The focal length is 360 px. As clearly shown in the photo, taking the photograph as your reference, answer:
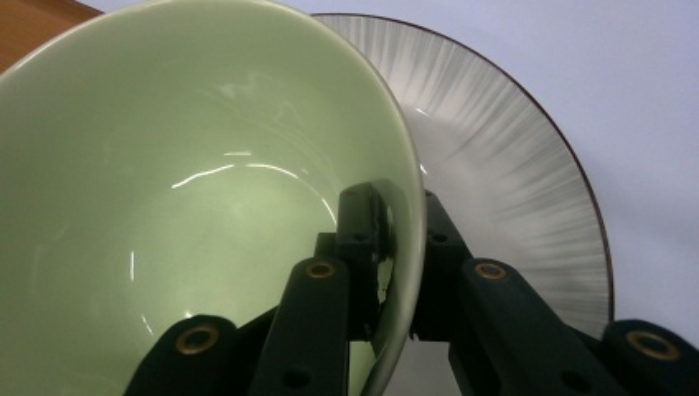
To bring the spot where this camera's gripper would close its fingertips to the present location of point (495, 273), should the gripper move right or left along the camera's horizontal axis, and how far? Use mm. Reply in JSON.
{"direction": "right", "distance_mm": 19}

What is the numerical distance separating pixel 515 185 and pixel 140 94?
0.131m

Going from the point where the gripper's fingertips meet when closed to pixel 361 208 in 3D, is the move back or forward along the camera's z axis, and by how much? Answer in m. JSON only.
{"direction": "back", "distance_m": 0.025}

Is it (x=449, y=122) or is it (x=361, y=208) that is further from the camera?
(x=449, y=122)

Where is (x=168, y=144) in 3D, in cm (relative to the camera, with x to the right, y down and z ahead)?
(-7.3, -2.2, 14.6)

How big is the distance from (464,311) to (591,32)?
15.6cm

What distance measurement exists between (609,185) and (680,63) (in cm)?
6.4

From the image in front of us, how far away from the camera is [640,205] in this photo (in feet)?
0.432

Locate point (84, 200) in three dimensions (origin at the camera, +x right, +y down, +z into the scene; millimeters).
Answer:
(-98, 1, 132)

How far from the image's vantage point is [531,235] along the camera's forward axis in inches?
4.85

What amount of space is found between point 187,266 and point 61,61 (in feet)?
0.260

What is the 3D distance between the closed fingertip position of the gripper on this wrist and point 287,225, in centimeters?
4.4

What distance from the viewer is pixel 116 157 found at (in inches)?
5.31

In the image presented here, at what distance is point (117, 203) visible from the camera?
0.474ft

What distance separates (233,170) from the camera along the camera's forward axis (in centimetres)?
16.0

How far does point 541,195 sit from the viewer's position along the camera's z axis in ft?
0.393

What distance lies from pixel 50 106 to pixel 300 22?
78 millimetres

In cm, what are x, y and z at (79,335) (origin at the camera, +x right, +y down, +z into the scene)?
(-9.1, 4.7, 12.0)

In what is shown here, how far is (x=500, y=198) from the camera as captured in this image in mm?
130

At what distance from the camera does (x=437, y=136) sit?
13.6cm

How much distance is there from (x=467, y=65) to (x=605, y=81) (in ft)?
0.219

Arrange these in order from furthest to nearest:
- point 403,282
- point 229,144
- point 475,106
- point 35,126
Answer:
point 229,144
point 475,106
point 35,126
point 403,282

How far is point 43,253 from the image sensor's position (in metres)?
0.119

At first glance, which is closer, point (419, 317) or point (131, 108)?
point (419, 317)

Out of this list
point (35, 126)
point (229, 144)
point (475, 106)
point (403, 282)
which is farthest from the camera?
point (229, 144)

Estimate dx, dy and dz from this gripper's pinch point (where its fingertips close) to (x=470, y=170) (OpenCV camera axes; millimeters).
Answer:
(36, -16, 20)

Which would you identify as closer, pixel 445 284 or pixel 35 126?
pixel 445 284
